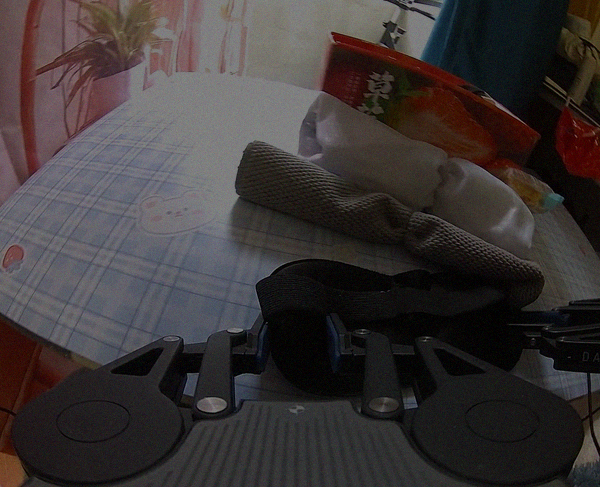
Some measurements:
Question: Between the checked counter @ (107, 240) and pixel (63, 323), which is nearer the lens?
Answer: It's pixel (63, 323).

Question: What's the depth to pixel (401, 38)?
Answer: Maybe 1.384 m.

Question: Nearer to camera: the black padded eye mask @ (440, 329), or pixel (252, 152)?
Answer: Pretty sure it's the black padded eye mask @ (440, 329).

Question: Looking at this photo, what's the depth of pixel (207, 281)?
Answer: About 0.182 m.

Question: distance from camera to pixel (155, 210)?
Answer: Maybe 0.214 m.

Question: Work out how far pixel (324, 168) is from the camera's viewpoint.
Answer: That's 0.256 m.

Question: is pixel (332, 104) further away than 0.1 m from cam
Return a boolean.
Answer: True

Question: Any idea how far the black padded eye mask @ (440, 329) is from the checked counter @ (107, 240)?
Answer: It comes to 0.241 m.

